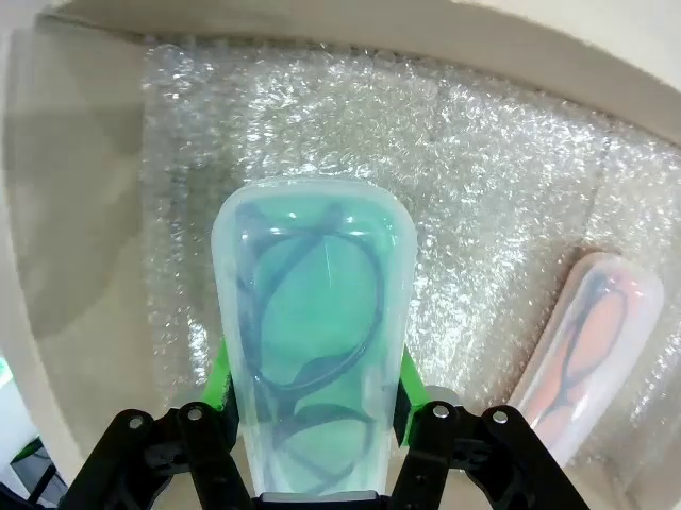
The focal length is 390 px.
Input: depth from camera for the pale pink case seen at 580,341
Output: 17.0 centimetres.
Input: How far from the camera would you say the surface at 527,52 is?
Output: 9.8 centimetres.
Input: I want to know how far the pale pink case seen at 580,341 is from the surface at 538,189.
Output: 8.2 centimetres.
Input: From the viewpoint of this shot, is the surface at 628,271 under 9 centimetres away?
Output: No.
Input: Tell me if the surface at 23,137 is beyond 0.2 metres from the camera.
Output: No.
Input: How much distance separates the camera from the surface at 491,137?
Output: 15.8 centimetres.
